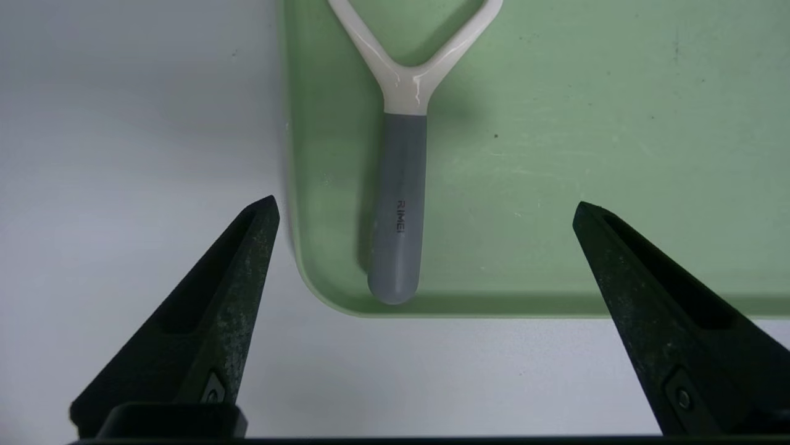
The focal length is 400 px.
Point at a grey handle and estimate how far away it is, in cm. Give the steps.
Pixel: (396, 255)
Edge pixels: (390, 303), (410, 115)
Size in pixels = sqrt((410 - 390)^2 + (303 - 115)^2) = 189 px
Real size ≈ 8.3 cm
Distance from the camera = focal length * real size / size in pixels = 400 * 8.3 / 189 = 17.6 cm
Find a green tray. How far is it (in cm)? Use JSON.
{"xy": [610, 104], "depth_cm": 17.0}
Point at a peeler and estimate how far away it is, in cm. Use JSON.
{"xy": [407, 82], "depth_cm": 15.3}
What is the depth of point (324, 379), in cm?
22.6
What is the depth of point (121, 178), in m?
0.180
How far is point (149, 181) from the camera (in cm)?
18.1
